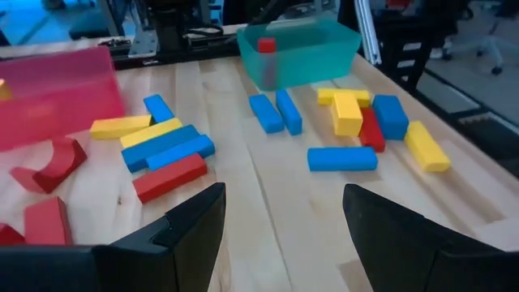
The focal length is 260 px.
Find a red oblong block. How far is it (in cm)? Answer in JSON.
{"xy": [371, 138], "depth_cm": 31.6}
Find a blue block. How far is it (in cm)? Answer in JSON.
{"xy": [330, 158], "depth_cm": 29.3}
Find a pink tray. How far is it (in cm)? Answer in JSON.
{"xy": [82, 92], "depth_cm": 32.9}
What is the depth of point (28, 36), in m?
2.752
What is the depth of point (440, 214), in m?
0.254
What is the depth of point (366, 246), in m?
0.087
